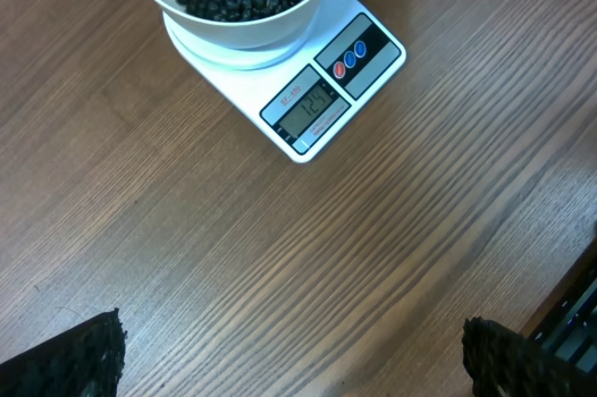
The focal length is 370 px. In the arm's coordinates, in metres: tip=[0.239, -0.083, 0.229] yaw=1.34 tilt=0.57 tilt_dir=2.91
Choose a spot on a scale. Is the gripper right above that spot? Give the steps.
Scale: at (300, 83)
Where the gripper would land: (302, 272)
Error right in the image ~ -0.004 m
Error up in the image ~ 0.170 m
Image right, in the arm's axes = (cos(yaw), sin(yaw)) = (cos(1.34), sin(1.34)) = (0.229, 0.973)
Image up, in the arm's axes = (-sin(yaw), cos(yaw)) = (-0.973, 0.229)
Move = error right * image right + error up * image up = -0.004 * (0.229, 0.973) + 0.170 * (-0.973, 0.229) = (-0.166, 0.035) m
New position = tip + move = (0.239, -0.083) + (-0.166, 0.035) = (0.073, -0.048) m
Distance to move = sqrt((-0.166)**2 + 0.035**2) = 0.170 m
Lined up (within 0.02 m)? 0.170 >= 0.02, so no
